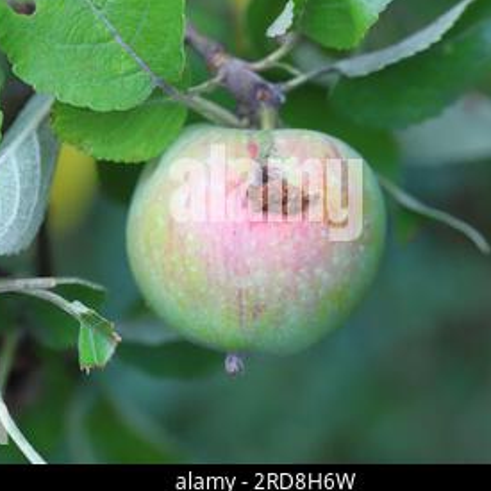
Input: what depth is the apple seen at <256, 236> at
Reply in plain English.
Output: Along the camera's viewing axis, the apple seen at <256, 236> is 47.9 cm out.
Input: how wide would u say the apple seen at <256, 236> is
Reply in plain English.
Output: A grasp on the apple seen at <256, 236> requires a jaw opening of about 6.2 cm.
Input: Estimate the camera's range to the green leaf seen at <438, 65>. Reply in plain English.
Output: The camera is separated from the green leaf seen at <438, 65> by 54.4 cm.
